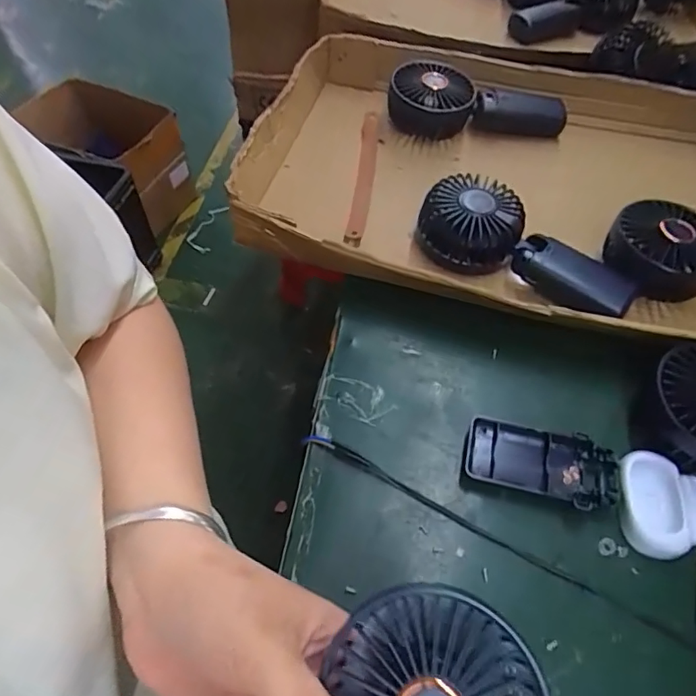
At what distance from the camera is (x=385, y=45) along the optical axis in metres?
0.551

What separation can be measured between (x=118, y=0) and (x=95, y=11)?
103mm

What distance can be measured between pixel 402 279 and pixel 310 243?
0.253 ft

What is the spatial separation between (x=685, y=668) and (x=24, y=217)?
16.15 inches

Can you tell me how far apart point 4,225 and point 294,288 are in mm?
1139

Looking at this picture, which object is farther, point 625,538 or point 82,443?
point 625,538

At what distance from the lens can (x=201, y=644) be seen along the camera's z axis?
211mm

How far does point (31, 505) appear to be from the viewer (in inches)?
8.15

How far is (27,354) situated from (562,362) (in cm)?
34.5

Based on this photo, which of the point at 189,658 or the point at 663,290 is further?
the point at 663,290

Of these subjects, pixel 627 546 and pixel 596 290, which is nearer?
pixel 627 546

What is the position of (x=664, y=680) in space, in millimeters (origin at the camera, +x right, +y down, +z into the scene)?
(170, 179, 274)

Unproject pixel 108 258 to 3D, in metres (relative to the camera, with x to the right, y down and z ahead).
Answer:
(-0.139, -0.052, 0.296)

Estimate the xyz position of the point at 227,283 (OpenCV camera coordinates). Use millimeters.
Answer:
(-330, -176, 1397)

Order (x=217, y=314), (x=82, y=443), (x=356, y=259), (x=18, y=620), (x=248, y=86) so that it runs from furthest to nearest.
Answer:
1. (x=217, y=314)
2. (x=248, y=86)
3. (x=356, y=259)
4. (x=82, y=443)
5. (x=18, y=620)

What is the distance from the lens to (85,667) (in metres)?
0.229

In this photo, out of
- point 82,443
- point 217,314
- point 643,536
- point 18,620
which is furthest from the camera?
point 217,314

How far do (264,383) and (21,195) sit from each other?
0.989 meters

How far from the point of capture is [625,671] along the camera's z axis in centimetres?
27.7

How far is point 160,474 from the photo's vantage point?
10.44 inches

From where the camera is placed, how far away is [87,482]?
0.242 metres

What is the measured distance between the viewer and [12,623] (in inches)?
7.84

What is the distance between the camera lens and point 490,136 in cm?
53.9
